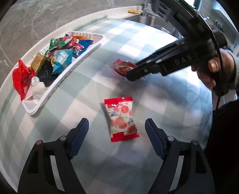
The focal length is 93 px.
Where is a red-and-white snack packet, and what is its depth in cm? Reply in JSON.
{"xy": [121, 119], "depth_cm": 13.7}
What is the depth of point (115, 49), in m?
0.238
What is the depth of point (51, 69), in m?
0.159
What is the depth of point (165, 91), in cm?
18.0
